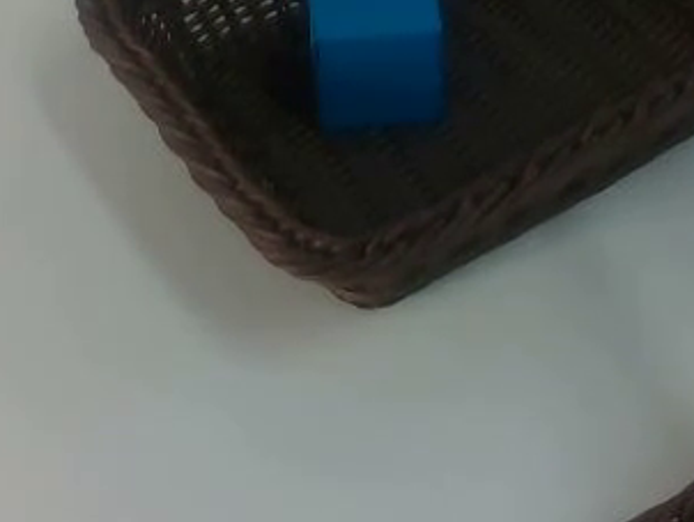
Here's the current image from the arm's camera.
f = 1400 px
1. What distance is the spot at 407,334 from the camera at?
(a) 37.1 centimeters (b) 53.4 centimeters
(b) 53.4 centimeters
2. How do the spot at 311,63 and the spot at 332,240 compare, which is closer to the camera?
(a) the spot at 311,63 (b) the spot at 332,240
(b) the spot at 332,240
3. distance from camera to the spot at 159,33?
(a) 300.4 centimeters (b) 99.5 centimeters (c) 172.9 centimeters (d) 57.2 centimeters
(d) 57.2 centimeters
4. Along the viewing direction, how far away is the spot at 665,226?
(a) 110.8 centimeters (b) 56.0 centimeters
(b) 56.0 centimeters
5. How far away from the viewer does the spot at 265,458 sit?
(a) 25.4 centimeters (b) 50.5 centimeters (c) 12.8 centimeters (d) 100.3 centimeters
(b) 50.5 centimeters
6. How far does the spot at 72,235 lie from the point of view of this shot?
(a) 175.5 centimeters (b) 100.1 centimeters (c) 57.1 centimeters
(c) 57.1 centimeters
